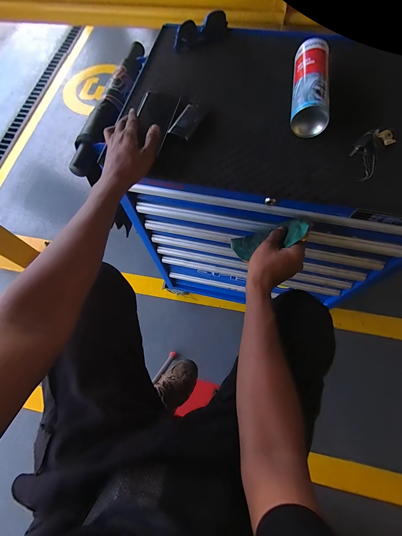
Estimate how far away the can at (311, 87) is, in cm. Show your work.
Edges: (310, 38), (309, 138)
True span ≈ 19.7 cm
Span in the image = √((310 − 309)² + (138 − 38)²) = 100 px
Focal length ≈ 260 px
Distance from the camera = focal length × true span ÷ span in the image = 260 × 19.7 ÷ 100 = 51.2 cm
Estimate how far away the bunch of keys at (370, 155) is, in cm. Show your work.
Edges: (393, 131), (359, 181)
True span ≈ 11.0 cm
Span in the image = √((393 − 359)² + (181 − 131)²) = 60 px
Distance from the camera = focal length × true span ÷ span in the image = 260 × 11.0 ÷ 60 = 47.7 cm
